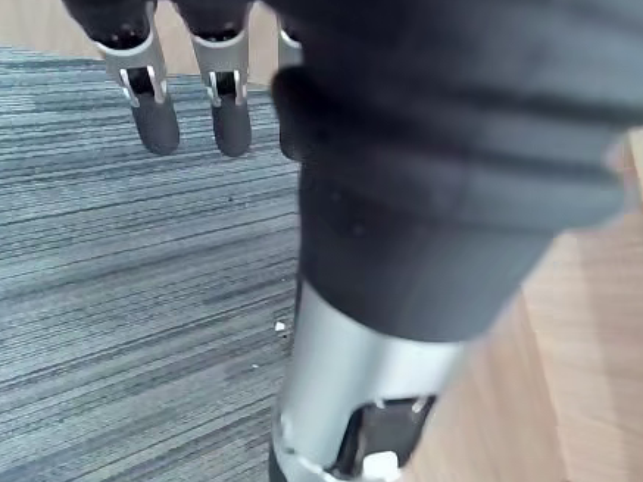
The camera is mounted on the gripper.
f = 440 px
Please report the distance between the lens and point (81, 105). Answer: 54.6 cm
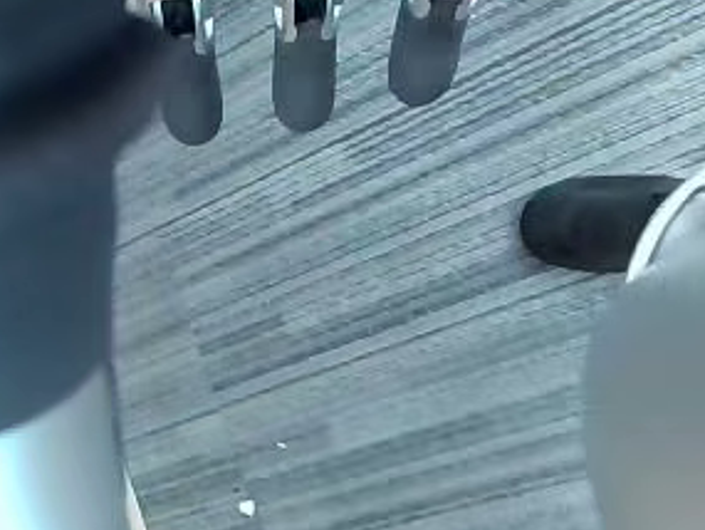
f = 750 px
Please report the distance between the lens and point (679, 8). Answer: 57.9 cm
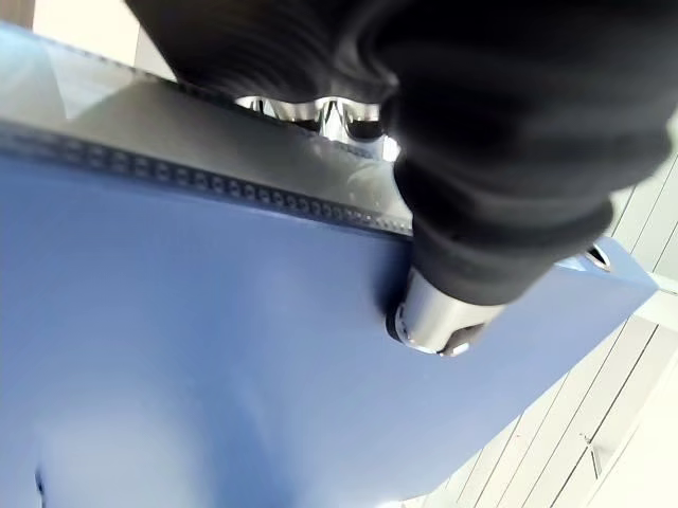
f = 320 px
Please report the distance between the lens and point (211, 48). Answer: 6.7 cm
